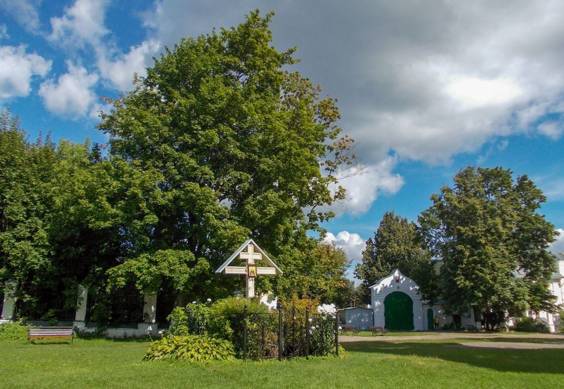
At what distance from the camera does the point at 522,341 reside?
722 inches

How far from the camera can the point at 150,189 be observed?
15.5m

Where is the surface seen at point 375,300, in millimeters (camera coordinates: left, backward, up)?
(-7562, -32219, -8591)

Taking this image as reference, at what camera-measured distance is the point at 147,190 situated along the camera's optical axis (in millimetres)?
15438

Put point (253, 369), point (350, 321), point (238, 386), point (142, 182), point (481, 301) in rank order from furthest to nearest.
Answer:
point (350, 321) > point (481, 301) > point (142, 182) > point (253, 369) > point (238, 386)

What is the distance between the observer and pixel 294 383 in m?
6.96

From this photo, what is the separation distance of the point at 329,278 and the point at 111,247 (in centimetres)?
1268

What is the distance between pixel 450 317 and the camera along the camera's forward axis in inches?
1271

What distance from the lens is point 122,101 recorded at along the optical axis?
21.9 metres

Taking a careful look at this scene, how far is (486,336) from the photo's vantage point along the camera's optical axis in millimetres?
22516

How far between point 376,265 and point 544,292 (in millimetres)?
17907

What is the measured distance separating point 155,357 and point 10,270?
12.8m

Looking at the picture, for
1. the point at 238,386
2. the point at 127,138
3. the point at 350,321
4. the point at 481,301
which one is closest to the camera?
the point at 238,386

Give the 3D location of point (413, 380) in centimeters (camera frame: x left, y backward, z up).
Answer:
(-244, -736, -345)

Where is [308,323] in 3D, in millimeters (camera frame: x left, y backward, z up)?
(-660, -9930, -3217)

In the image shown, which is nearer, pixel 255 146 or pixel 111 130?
pixel 255 146

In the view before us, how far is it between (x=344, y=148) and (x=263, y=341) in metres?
15.1

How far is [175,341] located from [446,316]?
1123 inches

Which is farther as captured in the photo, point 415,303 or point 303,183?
point 415,303

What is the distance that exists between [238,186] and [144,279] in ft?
17.6

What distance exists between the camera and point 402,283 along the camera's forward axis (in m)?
32.1

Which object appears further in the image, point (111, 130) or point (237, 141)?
point (111, 130)

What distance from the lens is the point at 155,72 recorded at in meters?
18.6
